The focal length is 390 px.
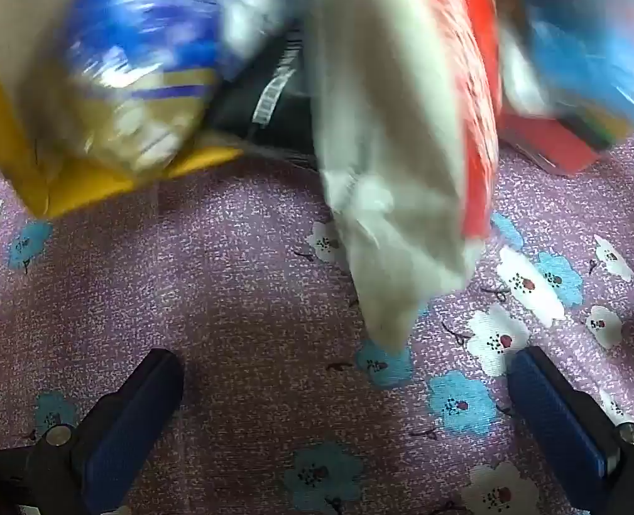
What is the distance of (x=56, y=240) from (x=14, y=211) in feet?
0.15

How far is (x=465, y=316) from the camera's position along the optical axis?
117 mm

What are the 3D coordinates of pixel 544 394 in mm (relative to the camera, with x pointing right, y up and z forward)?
(56, -35, 81)

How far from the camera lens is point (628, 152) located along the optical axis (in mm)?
150

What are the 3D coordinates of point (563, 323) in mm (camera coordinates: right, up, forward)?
(83, -24, 111)

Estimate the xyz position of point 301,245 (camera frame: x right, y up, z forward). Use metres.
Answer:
(-0.005, 0.004, 0.134)

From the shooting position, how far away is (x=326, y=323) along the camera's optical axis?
11.9 centimetres

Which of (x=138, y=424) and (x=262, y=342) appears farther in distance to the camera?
(x=262, y=342)

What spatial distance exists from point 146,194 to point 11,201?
0.09 m

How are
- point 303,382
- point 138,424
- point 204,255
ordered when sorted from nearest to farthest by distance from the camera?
point 138,424
point 303,382
point 204,255

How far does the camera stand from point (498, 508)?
0.08 m

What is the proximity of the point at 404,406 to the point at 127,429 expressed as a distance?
0.248 feet

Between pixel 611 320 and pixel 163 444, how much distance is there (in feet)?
0.51

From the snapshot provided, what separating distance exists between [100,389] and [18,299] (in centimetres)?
6.3

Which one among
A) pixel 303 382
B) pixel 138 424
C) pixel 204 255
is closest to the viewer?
pixel 138 424

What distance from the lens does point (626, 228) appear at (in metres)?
0.13

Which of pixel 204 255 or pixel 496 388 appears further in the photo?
pixel 204 255

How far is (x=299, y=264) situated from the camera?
5.13 inches

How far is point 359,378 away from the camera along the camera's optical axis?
11.0 centimetres

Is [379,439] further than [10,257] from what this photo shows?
No

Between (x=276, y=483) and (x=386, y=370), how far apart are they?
0.153 feet

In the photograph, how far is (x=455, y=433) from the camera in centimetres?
9.8

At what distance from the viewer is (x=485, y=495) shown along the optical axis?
8.7 centimetres
